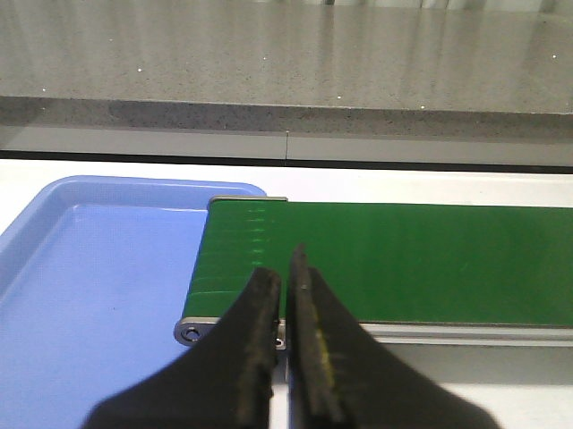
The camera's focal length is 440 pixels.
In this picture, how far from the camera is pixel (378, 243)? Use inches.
15.5 inches
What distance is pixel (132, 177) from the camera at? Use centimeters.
53.6 centimeters
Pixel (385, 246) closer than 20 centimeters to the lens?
nope
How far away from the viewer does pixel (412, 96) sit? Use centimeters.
60.8 centimeters
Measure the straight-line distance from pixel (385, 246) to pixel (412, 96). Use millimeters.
296 millimeters
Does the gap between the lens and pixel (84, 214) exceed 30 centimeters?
yep
